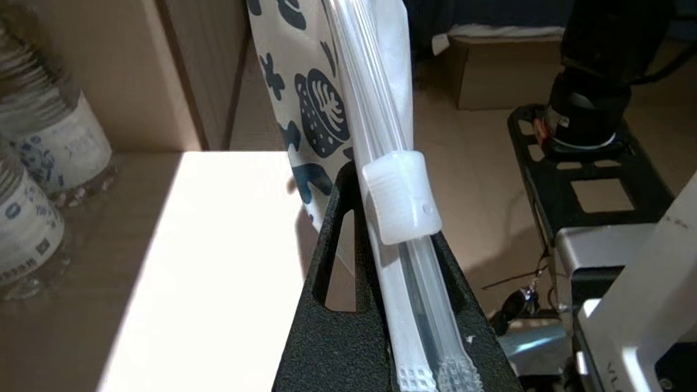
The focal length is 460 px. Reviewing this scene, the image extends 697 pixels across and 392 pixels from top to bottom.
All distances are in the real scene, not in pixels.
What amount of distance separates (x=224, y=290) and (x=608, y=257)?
388mm

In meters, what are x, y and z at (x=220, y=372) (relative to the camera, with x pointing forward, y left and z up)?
(0.274, 0.076, -0.105)

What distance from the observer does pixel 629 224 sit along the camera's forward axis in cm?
51.3

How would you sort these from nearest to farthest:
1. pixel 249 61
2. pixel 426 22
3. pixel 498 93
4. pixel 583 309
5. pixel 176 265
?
1. pixel 176 265
2. pixel 583 309
3. pixel 426 22
4. pixel 498 93
5. pixel 249 61

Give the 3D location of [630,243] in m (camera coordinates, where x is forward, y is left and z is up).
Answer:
(0.489, -0.294, -0.049)

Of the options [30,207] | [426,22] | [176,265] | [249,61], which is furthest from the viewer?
[249,61]

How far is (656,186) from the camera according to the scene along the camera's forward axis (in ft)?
1.794

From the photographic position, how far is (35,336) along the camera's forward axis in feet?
0.949

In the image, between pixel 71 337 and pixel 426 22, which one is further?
pixel 426 22

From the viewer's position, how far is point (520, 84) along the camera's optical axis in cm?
151.7

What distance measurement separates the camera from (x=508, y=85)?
151.5cm

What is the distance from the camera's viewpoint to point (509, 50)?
1.413 meters

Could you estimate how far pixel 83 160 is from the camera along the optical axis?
13.30 inches

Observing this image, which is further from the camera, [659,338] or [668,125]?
[668,125]

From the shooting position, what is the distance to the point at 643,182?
555 millimetres

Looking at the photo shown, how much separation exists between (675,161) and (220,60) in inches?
57.82

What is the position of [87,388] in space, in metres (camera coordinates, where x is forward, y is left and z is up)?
(0.268, 0.154, -0.113)

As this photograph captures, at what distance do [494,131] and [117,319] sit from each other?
1.424 metres

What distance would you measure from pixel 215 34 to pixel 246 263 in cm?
122.2

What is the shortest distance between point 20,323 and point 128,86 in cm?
18.3

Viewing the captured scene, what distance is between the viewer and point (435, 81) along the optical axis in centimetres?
171.0

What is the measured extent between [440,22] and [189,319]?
1221mm
